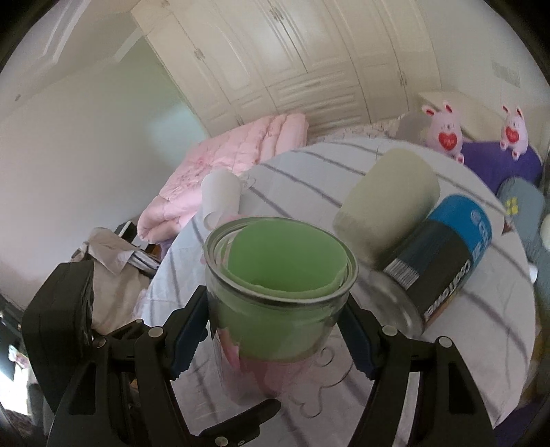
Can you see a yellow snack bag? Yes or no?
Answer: No.
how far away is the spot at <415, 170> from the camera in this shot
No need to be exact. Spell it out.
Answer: Fifteen centimetres.
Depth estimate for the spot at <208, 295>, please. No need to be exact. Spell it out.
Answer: Nine centimetres.
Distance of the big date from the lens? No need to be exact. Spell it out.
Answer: Big date not found.
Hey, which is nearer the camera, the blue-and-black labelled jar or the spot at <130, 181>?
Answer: The blue-and-black labelled jar.
